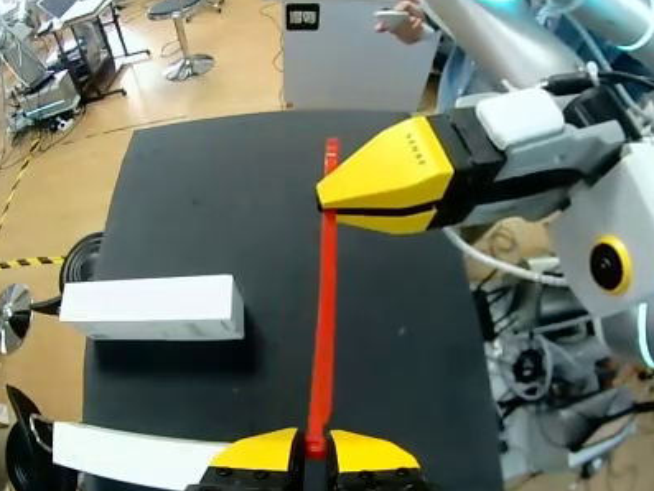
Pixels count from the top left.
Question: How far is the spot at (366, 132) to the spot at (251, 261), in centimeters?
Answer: 40.6 cm

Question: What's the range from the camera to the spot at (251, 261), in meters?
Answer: 0.590 m

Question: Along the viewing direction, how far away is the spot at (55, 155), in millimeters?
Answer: 1760 mm

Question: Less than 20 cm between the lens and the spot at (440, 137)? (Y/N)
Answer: Y

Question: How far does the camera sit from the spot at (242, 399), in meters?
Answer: 0.473 m

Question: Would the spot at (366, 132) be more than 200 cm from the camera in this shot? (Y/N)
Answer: N

